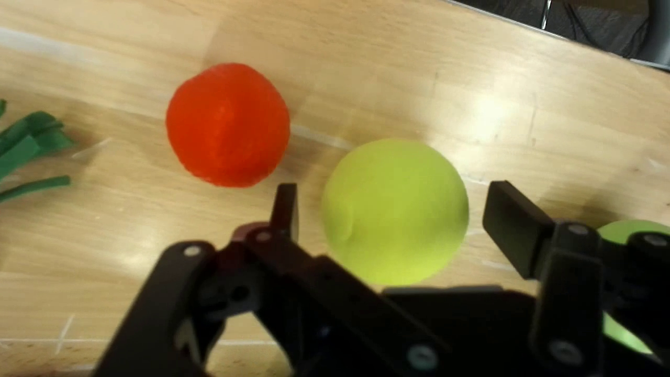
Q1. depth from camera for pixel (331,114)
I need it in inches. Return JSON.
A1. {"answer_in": 7.1}

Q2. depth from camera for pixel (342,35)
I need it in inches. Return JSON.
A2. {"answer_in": 6.6}

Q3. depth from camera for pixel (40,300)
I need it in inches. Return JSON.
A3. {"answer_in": 7.5}

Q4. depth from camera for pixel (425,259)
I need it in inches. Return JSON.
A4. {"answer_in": 5.7}

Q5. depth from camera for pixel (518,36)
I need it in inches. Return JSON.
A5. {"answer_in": 7.0}

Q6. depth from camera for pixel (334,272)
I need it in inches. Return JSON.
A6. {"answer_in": 3.6}

